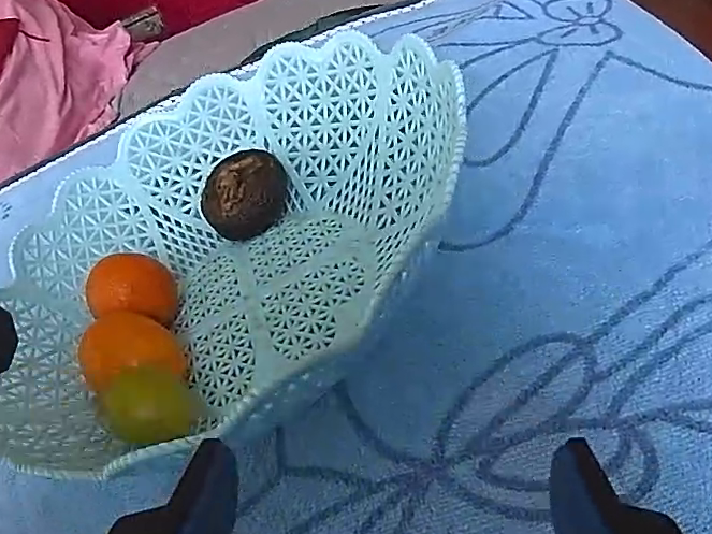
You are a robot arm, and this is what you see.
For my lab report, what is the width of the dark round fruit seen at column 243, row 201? ~4.2 cm.
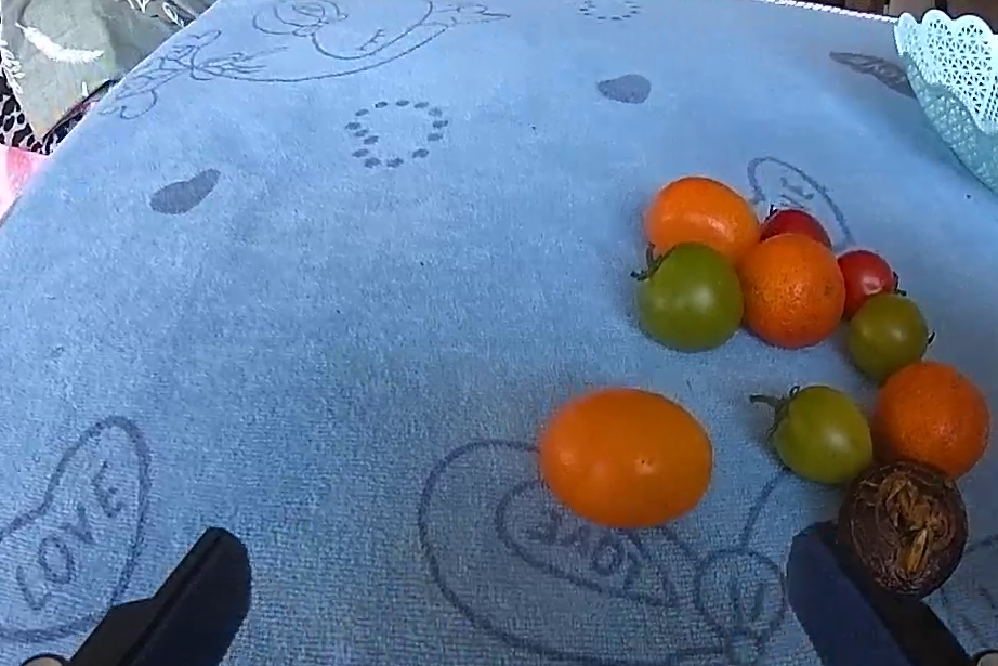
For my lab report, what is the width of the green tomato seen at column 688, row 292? ~3.4 cm.
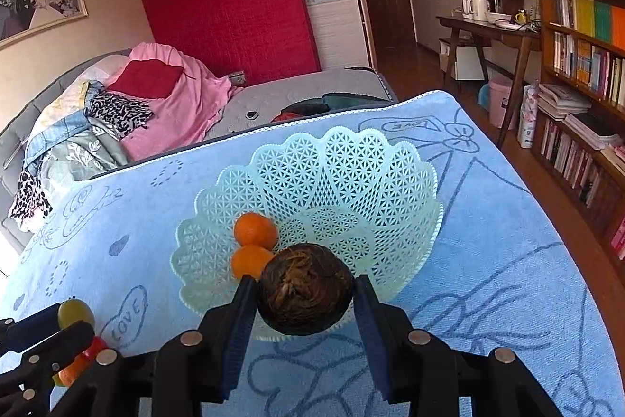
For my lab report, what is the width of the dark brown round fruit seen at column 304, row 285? ~3.9 cm.
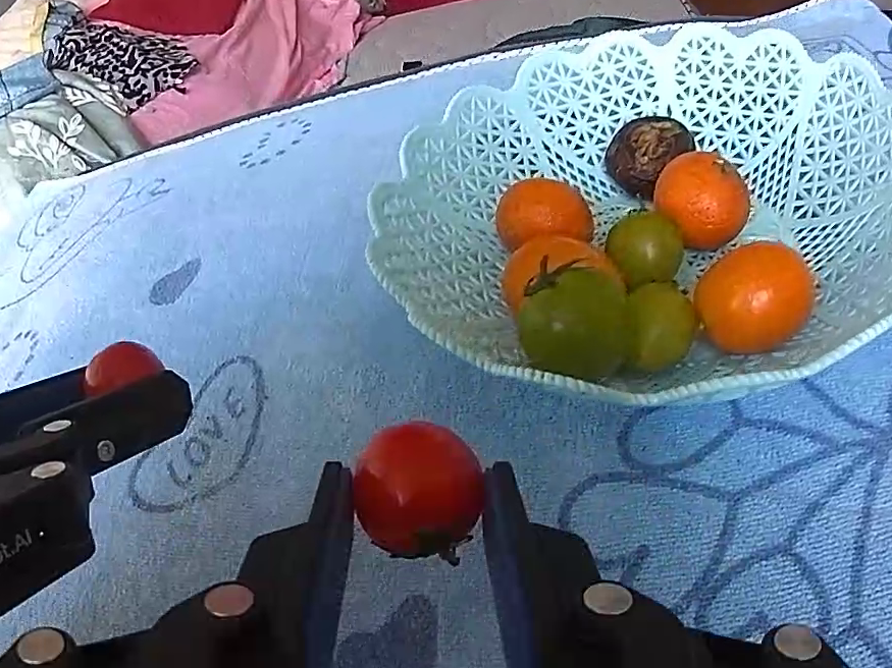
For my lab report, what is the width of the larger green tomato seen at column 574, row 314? ~3.3 cm.
